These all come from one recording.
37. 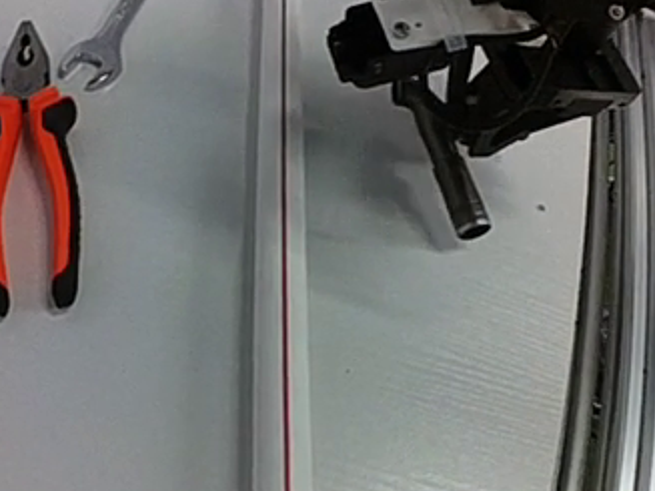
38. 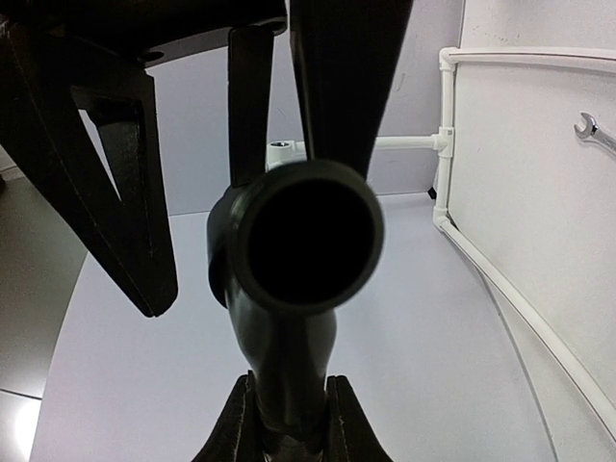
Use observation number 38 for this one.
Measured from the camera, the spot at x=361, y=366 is fifty-one centimetres away.
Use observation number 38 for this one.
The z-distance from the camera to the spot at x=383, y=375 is forty-nine centimetres.
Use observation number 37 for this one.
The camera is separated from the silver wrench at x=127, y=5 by forty-four centimetres.
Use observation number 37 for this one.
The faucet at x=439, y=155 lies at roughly thirty-seven centimetres from the camera.
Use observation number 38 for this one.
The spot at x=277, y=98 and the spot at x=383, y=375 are fifty-seven centimetres apart.
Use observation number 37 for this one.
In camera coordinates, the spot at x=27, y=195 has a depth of thirty-four centimetres.
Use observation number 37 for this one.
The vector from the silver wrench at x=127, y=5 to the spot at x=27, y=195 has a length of seventeen centimetres.
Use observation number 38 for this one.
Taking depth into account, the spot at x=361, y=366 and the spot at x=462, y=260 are thirty-three centimetres apart.
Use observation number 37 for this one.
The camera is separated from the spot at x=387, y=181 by thirty-nine centimetres.
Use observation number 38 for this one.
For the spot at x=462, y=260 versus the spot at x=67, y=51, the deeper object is the spot at x=462, y=260.
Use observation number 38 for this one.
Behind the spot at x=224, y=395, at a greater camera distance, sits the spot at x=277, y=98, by seventeen centimetres.
